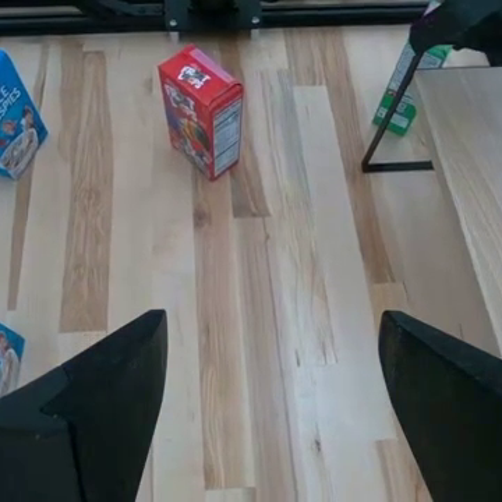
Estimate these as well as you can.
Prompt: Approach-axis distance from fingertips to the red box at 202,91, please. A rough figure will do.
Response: That'd be 34cm.

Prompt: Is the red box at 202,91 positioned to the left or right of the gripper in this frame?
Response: Should be left.

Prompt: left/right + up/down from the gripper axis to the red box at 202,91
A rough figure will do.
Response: Move the gripper 4cm to the left and 5cm up.

